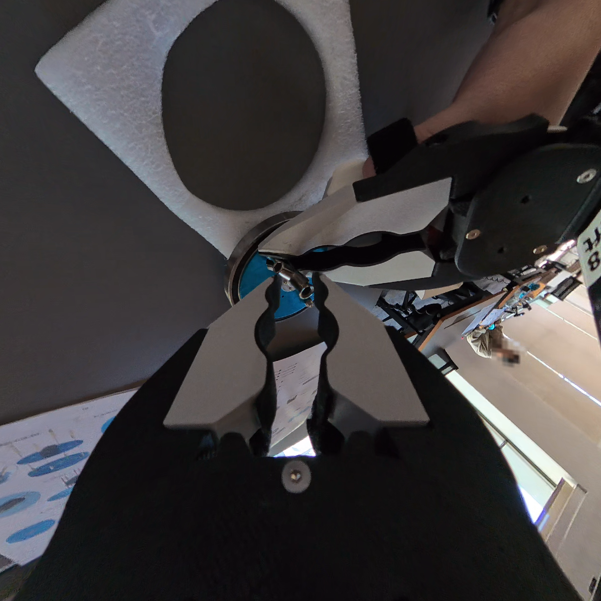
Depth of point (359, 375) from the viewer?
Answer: approx. 7.6 cm
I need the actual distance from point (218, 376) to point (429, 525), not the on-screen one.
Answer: approx. 5.9 cm
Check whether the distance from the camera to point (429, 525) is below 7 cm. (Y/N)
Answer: Y
